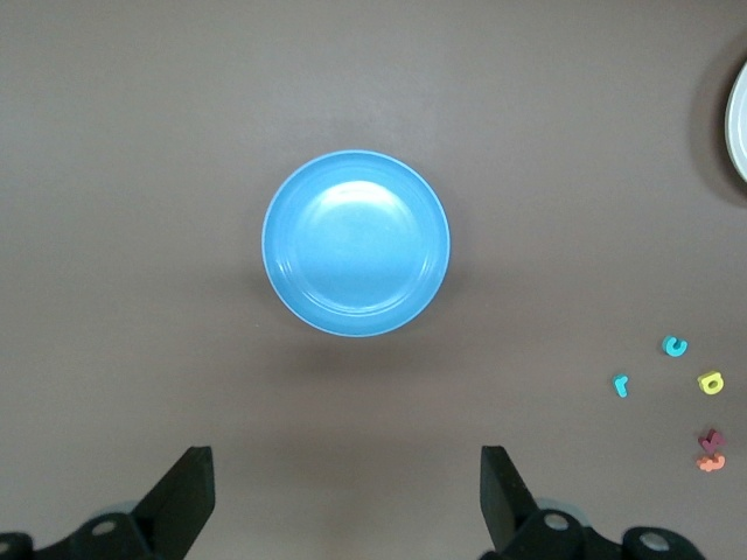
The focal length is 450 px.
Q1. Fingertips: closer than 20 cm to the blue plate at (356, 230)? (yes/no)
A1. No.

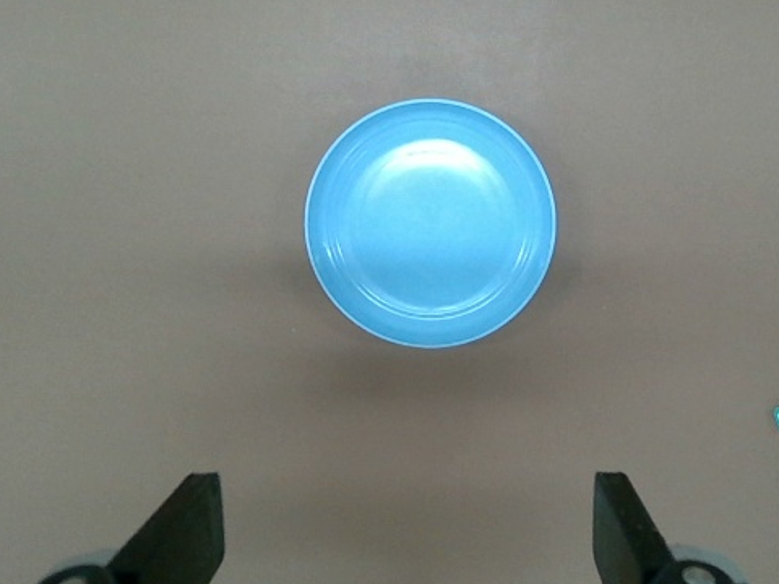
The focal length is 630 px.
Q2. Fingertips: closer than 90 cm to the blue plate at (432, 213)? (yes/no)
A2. Yes.

